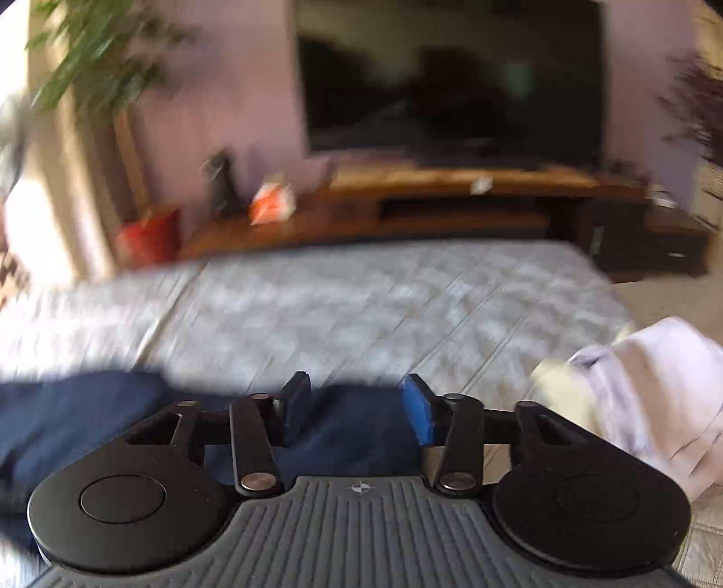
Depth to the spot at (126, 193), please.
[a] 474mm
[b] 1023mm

b

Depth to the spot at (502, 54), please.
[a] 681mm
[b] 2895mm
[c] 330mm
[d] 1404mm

a

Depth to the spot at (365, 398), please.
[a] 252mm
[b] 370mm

a

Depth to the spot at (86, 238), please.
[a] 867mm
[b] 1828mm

a

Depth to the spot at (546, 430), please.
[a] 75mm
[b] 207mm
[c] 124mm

a

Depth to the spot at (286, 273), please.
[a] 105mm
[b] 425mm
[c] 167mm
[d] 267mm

b

